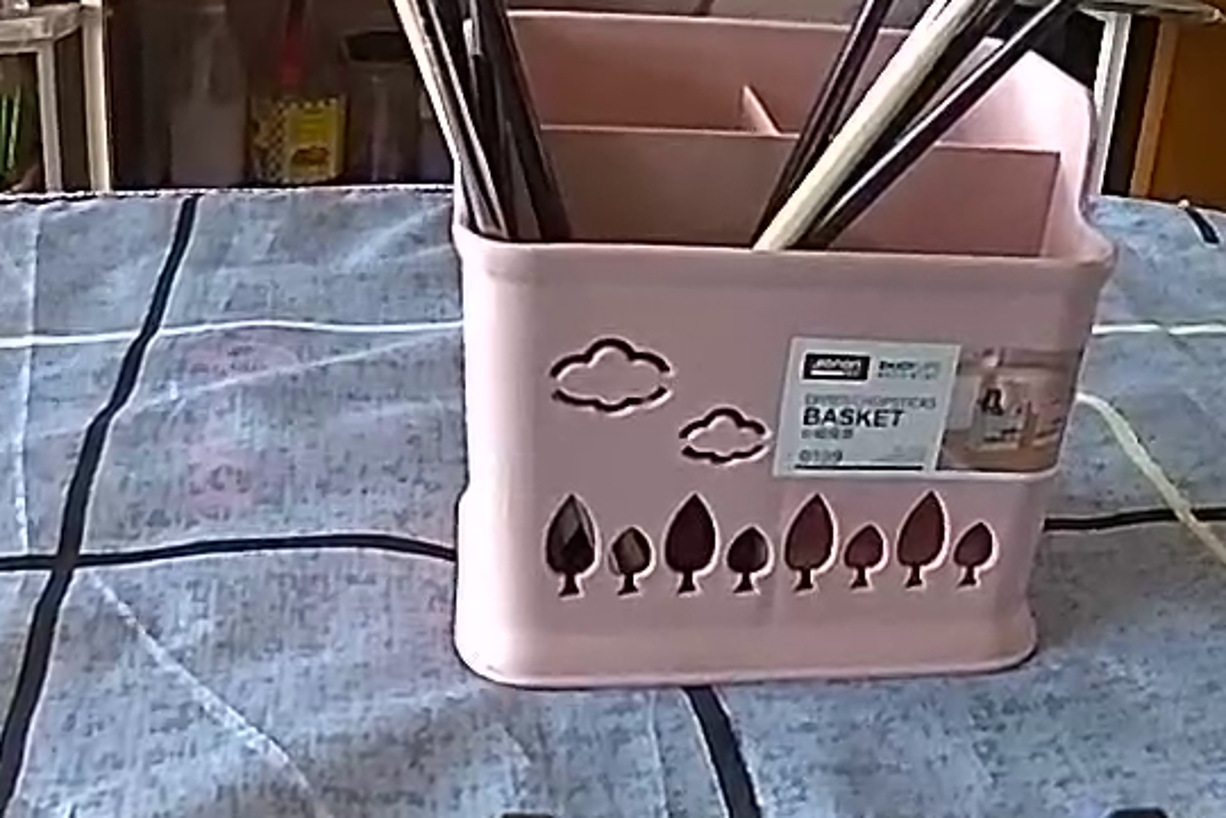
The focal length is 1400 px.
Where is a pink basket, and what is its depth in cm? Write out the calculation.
Pixel: (723, 457)
Edge pixels: (465, 349), (1083, 353)
Size in the image = √((1083 − 465)² + (353 − 349)²) = 618 px
True size ≈ 13.9 cm
Depth = focal length × true size / size in the image = 1400 × 13.9 / 618 = 31.5 cm
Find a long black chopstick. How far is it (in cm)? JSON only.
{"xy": [936, 119], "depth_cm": 27.4}
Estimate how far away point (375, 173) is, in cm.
154.2
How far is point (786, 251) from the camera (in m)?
0.292
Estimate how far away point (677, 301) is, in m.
0.291
